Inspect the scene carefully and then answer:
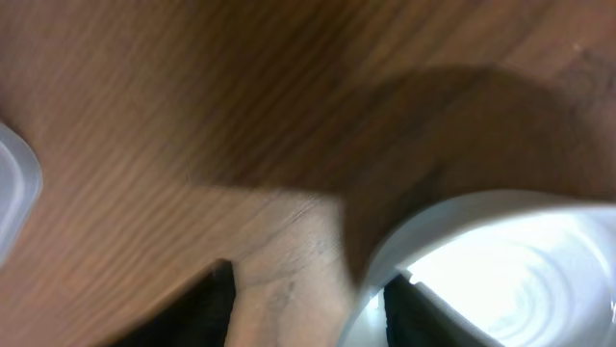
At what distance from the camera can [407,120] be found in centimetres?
11.0

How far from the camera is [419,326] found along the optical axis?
60 millimetres

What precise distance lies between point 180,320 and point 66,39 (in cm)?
12.4

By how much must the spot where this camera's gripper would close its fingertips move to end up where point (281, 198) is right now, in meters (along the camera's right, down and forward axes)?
(-0.009, -0.024, 0.031)

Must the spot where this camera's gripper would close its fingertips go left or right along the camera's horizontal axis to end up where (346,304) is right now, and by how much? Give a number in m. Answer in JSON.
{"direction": "right", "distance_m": 0.018}

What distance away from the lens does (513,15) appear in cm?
9.7

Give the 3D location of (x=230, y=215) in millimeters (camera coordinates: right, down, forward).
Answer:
(-31, 18, 131)

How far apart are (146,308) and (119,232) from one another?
0.135 ft

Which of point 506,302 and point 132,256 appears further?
point 132,256

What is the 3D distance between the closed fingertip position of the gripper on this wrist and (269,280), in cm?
4.6

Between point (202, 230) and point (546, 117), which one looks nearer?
point (546, 117)

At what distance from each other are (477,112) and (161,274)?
0.149 metres

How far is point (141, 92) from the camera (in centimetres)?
12.4

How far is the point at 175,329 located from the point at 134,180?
0.305ft

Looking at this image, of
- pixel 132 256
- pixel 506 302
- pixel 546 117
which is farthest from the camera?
pixel 132 256

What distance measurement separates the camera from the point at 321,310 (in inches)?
5.36

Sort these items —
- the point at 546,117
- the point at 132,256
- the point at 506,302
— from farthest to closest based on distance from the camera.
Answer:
the point at 132,256 → the point at 506,302 → the point at 546,117

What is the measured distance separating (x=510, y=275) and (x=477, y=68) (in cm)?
7.9

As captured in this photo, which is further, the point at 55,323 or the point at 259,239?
the point at 55,323

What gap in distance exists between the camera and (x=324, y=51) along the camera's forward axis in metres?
0.109

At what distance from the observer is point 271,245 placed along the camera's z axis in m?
0.132

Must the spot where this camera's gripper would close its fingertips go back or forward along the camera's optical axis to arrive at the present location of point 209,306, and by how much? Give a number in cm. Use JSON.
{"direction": "back", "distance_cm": 2.0}

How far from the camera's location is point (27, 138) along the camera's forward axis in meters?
0.138

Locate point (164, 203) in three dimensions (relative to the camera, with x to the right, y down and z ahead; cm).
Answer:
(-6.1, 1.4, 13.5)

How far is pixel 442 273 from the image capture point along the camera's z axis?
0.122 m

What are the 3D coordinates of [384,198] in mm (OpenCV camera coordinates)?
(30, 10, 119)

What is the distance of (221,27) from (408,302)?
106 mm
